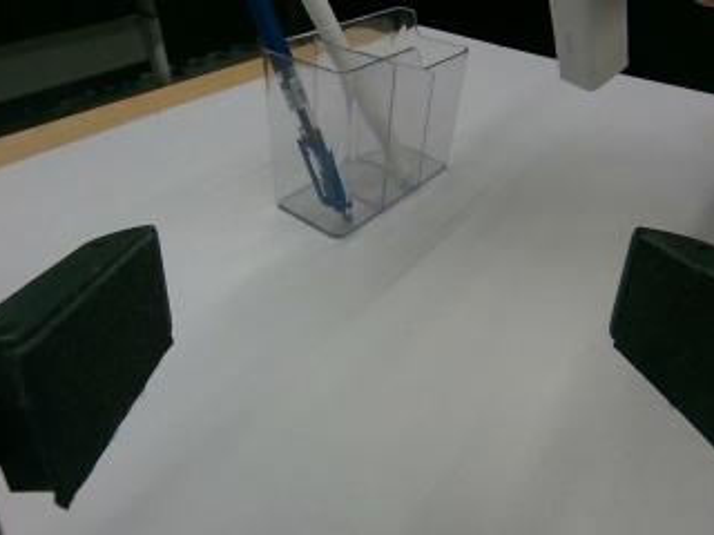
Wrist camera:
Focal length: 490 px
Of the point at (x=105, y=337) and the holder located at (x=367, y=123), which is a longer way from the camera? The holder located at (x=367, y=123), I'd say.
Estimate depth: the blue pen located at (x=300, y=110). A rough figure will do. The camera is 10 inches from the blue pen located at (x=300, y=110).
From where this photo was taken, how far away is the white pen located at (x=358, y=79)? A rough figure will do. 9 inches.
